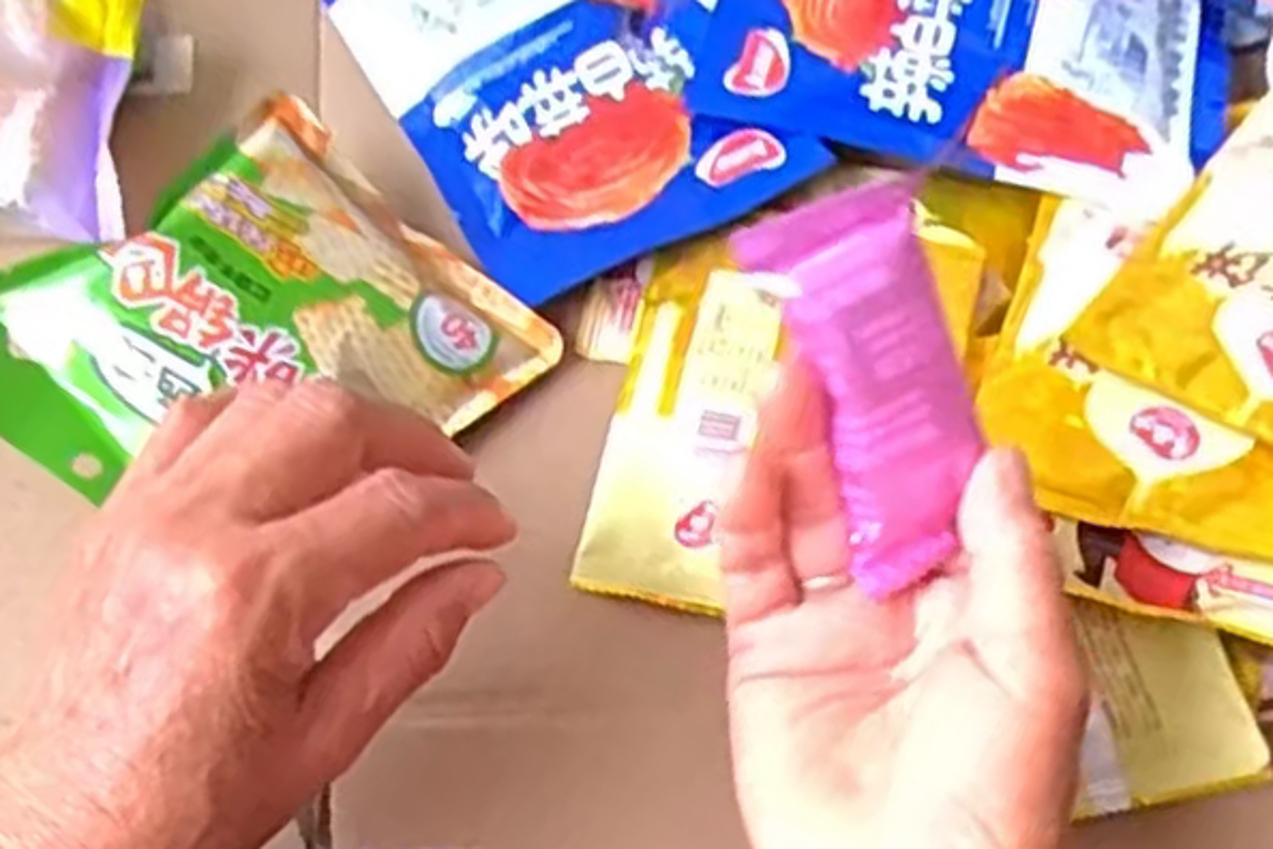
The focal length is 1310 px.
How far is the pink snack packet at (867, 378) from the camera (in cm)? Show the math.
Opposite edges: (807, 203), (942, 571)
Physical size ≈ 9.2 cm
Size in pixels = √((942 − 807)² + (571 − 203)²) = 392 px
Depth = focal length × physical size / size in pixels = 1310 × 9.2 / 392 = 30.7 cm
